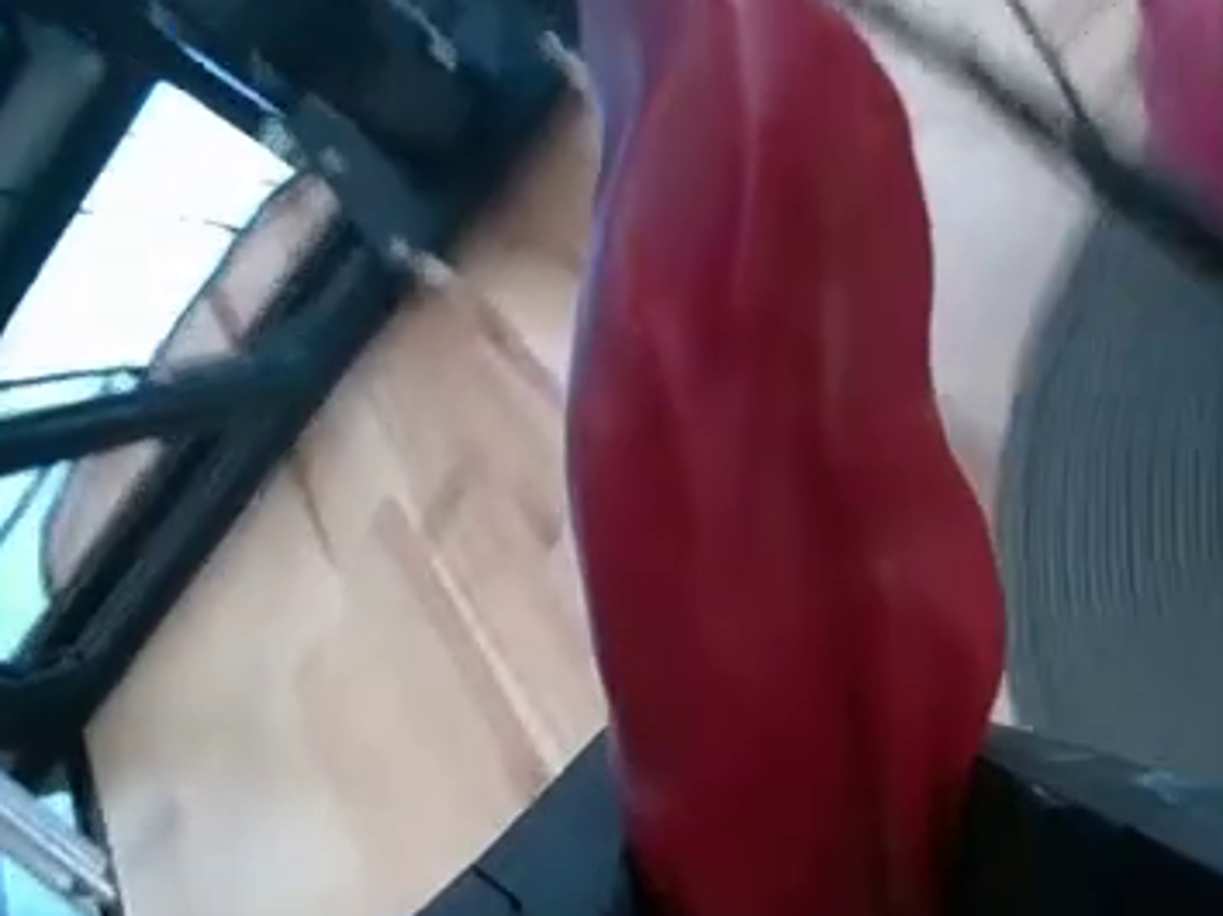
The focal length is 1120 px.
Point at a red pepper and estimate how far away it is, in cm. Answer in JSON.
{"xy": [768, 575], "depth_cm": 7.5}
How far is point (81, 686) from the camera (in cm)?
57.7
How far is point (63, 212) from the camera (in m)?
0.828
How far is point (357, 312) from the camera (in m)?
0.528
